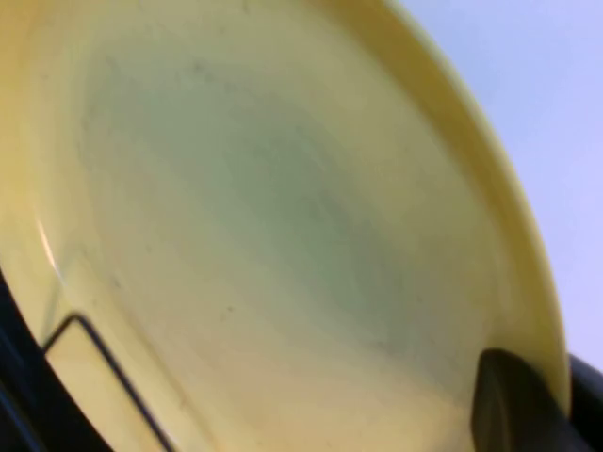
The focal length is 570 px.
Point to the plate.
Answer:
(265, 227)

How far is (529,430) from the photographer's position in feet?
0.27

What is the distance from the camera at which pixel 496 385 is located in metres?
0.10

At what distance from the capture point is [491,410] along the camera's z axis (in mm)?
102

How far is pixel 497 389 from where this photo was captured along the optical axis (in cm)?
9.9
